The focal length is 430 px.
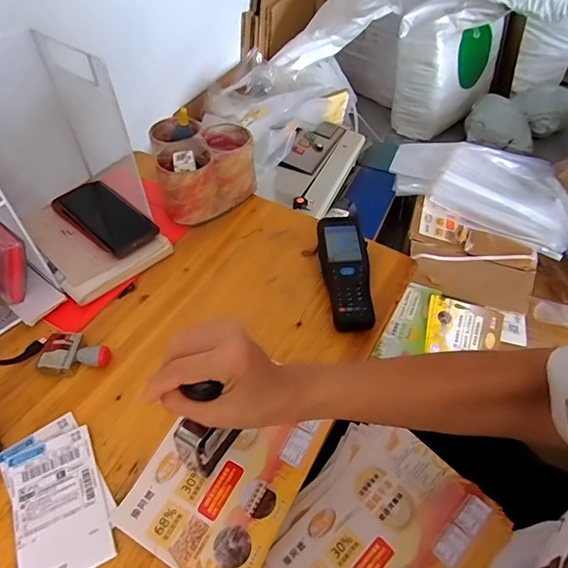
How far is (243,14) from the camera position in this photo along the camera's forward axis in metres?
1.437

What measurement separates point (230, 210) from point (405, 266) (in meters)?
0.287

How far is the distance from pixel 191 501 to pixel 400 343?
0.549 metres

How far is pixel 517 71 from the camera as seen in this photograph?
181.6 centimetres

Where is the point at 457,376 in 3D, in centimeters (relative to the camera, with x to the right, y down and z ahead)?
(14.7, 7.9, 36.1)

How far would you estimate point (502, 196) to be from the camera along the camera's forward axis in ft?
3.553

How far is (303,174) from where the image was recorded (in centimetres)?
114.8

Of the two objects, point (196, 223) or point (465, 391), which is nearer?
point (465, 391)

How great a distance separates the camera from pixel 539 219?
41.22 inches

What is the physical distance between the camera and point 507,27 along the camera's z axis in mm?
1486

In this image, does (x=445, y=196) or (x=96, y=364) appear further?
(x=445, y=196)

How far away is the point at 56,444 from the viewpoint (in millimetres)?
433

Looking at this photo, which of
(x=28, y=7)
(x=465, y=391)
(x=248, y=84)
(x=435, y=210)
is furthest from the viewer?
(x=28, y=7)

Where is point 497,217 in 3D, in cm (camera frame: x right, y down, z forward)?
(53.0, -16.6, 106.4)

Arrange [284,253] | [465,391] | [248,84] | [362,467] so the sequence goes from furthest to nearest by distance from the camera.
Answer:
[248,84], [284,253], [362,467], [465,391]

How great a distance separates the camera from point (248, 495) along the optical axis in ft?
1.350

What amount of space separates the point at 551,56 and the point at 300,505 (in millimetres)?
2101

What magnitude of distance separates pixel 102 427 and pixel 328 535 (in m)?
0.258

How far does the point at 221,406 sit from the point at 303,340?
219mm

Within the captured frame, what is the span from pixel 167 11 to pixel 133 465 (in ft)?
5.489

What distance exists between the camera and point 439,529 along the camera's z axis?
1.412 feet

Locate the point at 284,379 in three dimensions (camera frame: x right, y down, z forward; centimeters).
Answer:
(0.0, 7.5, 33.6)

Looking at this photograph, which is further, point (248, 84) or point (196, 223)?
point (248, 84)
